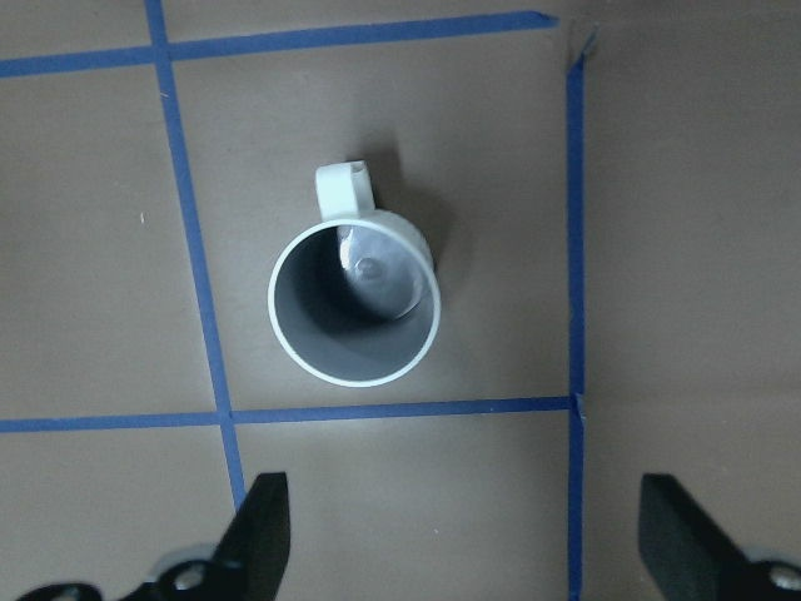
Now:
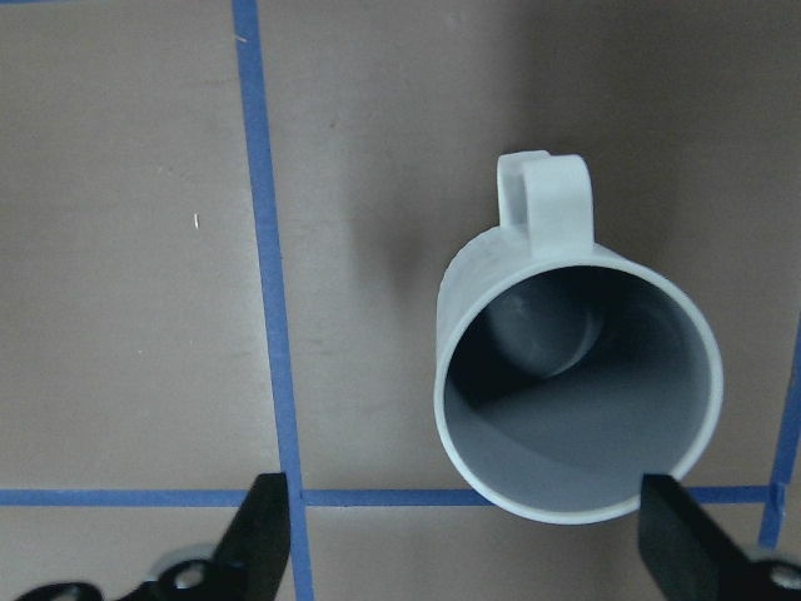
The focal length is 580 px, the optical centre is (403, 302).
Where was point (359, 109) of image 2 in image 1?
[246, 137]
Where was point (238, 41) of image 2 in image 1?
[162, 96]
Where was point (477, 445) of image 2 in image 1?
[316, 349]
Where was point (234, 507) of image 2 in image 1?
[182, 427]
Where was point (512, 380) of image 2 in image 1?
[368, 320]
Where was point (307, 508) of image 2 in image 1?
[235, 426]
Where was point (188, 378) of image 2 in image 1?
[144, 330]
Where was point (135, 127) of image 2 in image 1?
[98, 155]
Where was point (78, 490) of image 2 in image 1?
[70, 418]
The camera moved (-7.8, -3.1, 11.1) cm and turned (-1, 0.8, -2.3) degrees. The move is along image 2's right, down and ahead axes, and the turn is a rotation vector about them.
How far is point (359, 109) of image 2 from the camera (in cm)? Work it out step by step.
Match in image 1: (246, 137)
Lens distortion: small
With the camera's turn undone = (246, 137) rotated by (1, -0.8, 2.3) degrees = (243, 119)
Disparity in x = 243 − 359 = -116 px
Pixels from centre = 243 − 403 = -160 px
Depth = (focal length × move right − pixels from centre × move ahead) / disparity = (580 × (-7.8) − (-160) × 11.1) / (-116) = (-4524 − (-1776)) / (-116) = -2748 / (-116) = 23.7 cm
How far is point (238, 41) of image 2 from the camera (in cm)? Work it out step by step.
Match in image 1: (162, 96)
Lens distortion: small
With the camera's turn undone = (162, 96) rotated by (1, -0.8, 2.3) degrees = (160, 73)
Disparity in x = 160 − 238 = -78 px
Pixels from centre = 160 − 403 = -243 px
Depth = (focal length × move right − pixels from centre × move ahead) / disparity = (580 × (-7.8) − (-243) × 11.1) / (-78) = (-4524 − (-2697.3)) / (-78) = -1826.7 / (-78) = 23.4 cm
